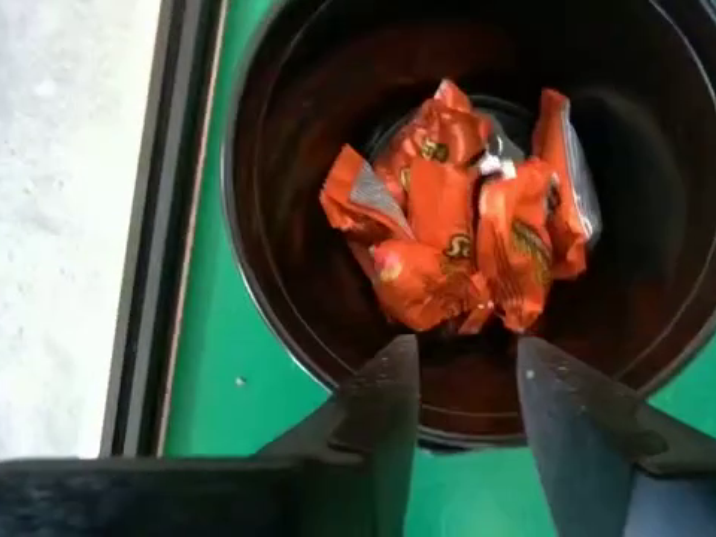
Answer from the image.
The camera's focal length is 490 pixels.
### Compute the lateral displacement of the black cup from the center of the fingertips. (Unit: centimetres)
left: 3.7 centimetres

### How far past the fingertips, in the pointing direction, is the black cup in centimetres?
approx. 8.7 centimetres

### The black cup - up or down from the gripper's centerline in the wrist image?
up

